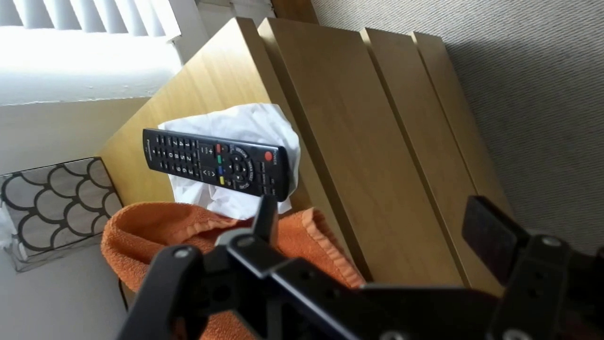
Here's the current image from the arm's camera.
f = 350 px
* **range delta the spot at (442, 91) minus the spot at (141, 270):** 48.7 centimetres
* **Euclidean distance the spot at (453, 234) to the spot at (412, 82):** 27.4 centimetres
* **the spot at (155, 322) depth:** 8.1 centimetres
